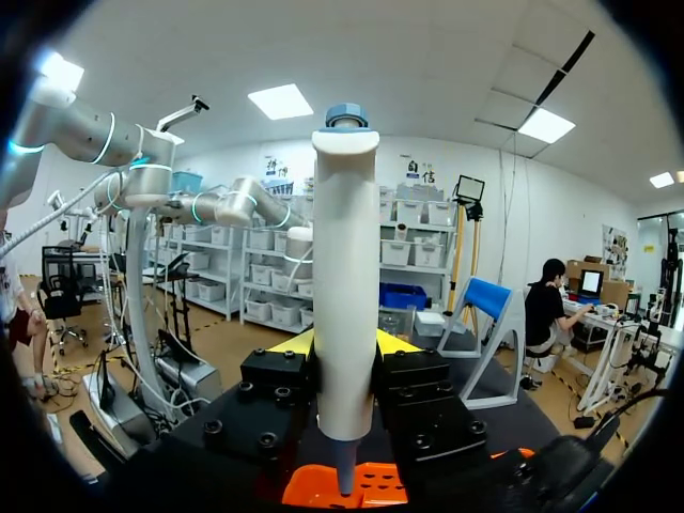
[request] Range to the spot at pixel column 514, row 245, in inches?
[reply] 93.5 in.
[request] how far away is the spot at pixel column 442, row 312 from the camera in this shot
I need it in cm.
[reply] Looks like 196.8 cm.
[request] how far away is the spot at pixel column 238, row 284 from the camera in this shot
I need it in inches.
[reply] 110.3 in or so.
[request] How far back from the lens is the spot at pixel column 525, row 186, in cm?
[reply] Somewhere near 234.0 cm.
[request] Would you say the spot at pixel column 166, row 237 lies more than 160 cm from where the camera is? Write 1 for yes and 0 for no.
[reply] 1
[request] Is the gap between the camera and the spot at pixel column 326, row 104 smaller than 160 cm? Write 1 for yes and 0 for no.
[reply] 0
